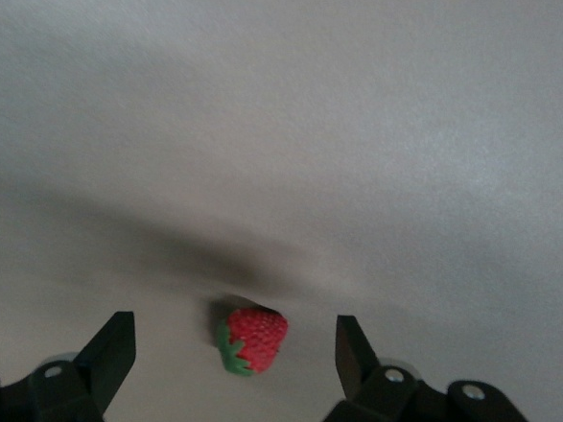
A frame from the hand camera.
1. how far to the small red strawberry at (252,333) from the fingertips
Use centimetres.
1.2
